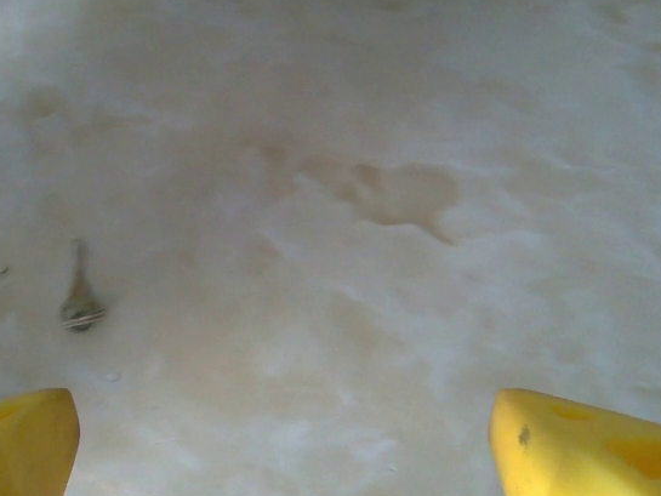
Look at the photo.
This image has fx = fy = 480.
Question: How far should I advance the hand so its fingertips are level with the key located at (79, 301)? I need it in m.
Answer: That'd be 0.082 m.

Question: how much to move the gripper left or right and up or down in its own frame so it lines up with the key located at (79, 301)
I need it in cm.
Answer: You'd move 7.6 cm left and 2.9 cm down.

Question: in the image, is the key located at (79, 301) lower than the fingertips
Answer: No.

